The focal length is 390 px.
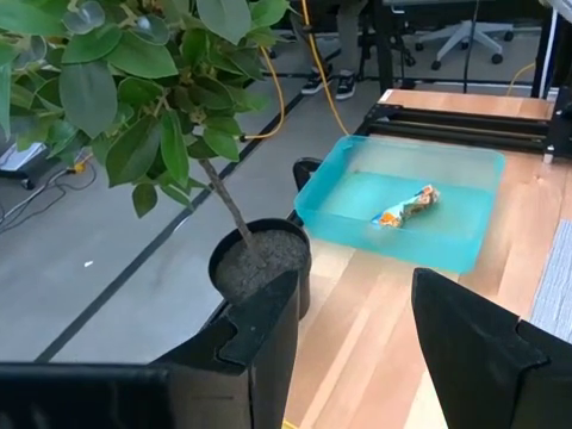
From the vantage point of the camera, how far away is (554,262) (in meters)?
0.46

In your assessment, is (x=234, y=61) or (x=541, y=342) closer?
(x=541, y=342)

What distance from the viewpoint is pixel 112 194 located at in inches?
99.40

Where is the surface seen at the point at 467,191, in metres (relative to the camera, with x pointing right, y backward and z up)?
(0.283, -0.583, 0.036)

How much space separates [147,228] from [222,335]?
222.3 cm

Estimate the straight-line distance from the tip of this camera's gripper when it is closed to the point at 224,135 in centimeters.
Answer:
19.2

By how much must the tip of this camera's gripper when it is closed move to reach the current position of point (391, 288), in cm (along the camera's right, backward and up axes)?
(12.0, -38.1, -7.6)

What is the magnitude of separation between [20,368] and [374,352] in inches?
17.38

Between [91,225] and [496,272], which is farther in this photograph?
[91,225]

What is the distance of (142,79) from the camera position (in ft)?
0.70

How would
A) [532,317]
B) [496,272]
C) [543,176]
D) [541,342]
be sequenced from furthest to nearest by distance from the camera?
[543,176]
[496,272]
[532,317]
[541,342]

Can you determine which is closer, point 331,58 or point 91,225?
point 91,225

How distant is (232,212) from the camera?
1.319ft

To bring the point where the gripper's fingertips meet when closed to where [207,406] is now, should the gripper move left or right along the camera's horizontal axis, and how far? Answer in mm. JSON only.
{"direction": "left", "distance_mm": 26}

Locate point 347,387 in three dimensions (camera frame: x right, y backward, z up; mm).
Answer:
(67, -413, -188)

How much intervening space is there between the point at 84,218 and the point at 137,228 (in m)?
0.45

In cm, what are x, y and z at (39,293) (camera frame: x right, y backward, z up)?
(-122.8, -198.8, -39.7)

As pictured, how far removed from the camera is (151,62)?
0.666ft

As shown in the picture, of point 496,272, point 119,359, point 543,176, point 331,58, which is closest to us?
point 496,272

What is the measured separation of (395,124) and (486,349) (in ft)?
2.39

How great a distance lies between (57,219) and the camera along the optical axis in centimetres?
245.4

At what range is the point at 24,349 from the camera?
5.695 ft

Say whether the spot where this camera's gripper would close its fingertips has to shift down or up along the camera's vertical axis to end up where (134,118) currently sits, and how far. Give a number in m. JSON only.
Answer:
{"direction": "up", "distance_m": 0.076}

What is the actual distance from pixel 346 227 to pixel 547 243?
0.26 meters

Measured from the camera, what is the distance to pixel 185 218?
2.14m

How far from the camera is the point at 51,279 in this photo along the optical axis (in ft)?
6.71

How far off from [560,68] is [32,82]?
0.96m
